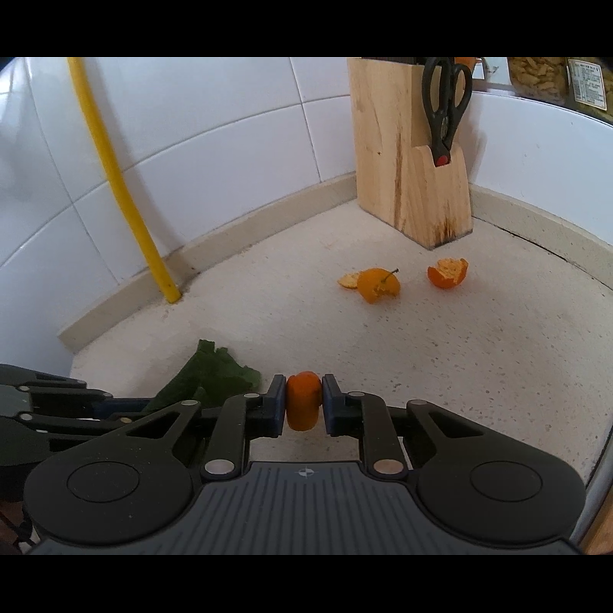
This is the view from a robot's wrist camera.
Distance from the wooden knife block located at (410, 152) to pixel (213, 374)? ~259 mm.
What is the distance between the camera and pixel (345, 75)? ~316 mm.
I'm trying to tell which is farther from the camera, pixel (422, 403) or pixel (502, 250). Pixel (502, 250).
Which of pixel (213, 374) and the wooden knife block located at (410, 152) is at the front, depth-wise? Pixel (213, 374).
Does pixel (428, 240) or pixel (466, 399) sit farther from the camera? Pixel (428, 240).
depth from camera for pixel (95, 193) ~250 mm.
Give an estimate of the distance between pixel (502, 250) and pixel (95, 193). ~476 mm.
